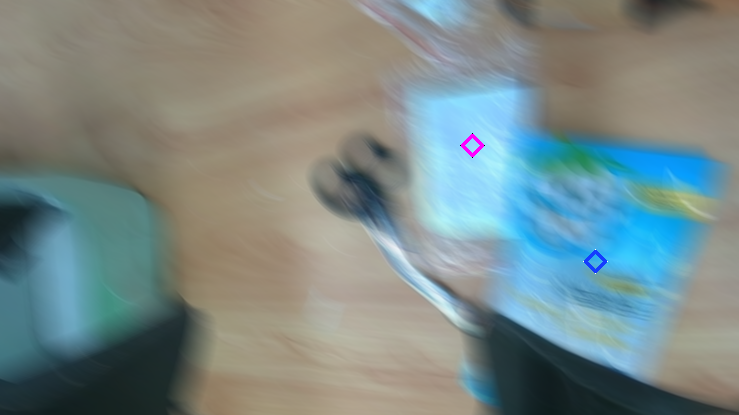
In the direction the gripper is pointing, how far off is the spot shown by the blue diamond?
0.082 m

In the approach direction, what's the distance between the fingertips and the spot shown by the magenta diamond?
0.155 m

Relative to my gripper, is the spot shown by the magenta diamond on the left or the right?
Right

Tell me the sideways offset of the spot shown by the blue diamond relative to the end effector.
Right: 0.139 m

